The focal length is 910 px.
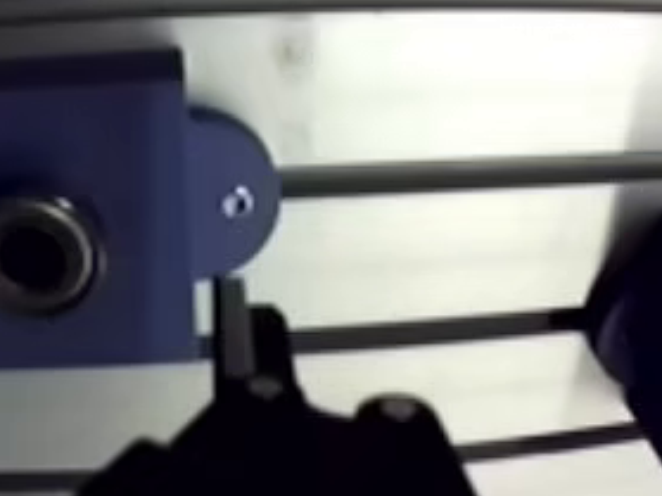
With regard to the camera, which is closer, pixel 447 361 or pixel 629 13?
pixel 629 13

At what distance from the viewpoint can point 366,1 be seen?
221mm

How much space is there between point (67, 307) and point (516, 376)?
14.4 centimetres

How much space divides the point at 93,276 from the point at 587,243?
0.143m

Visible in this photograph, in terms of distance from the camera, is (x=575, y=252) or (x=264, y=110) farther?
(x=575, y=252)

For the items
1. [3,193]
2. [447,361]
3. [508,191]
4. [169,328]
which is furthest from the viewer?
[447,361]

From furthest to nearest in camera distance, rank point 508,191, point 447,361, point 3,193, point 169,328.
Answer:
point 447,361, point 508,191, point 169,328, point 3,193

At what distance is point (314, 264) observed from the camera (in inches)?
9.79

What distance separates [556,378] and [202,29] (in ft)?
0.517

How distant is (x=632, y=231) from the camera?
26.3cm

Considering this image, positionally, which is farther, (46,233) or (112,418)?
(112,418)

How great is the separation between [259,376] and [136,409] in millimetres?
144

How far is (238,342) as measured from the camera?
13.9 centimetres

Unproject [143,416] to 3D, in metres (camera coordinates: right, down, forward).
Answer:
(-0.056, 0.051, 0.267)

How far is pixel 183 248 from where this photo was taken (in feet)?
0.693

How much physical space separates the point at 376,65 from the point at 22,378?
13.4 centimetres

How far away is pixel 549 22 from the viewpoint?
0.743ft

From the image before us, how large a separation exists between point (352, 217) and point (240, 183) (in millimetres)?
35

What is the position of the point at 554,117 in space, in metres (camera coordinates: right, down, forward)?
(0.061, -0.034, 0.239)

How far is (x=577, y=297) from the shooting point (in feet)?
0.888

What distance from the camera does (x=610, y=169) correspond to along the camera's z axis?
0.839 ft

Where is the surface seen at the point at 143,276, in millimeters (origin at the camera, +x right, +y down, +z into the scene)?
(-44, 7, 213)

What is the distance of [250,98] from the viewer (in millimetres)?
223
